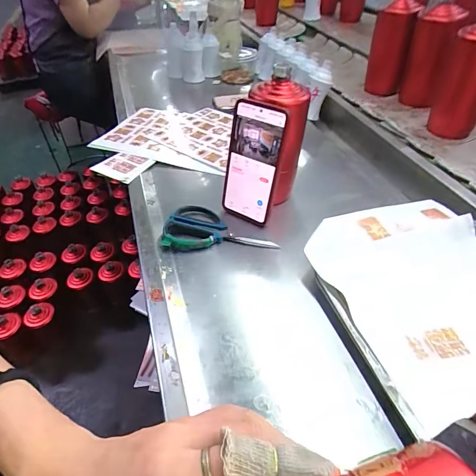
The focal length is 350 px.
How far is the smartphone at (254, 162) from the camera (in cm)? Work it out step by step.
Edges: (262, 103), (241, 218)
Physical span across the line of sight: about 16.7 cm
Span in the image = sqrt((262 - 241)^2 + (218 - 103)^2) = 117 px
Distance from the camera = focal length * physical span / span in the image = 350 * 16.7 / 117 = 50.0 cm
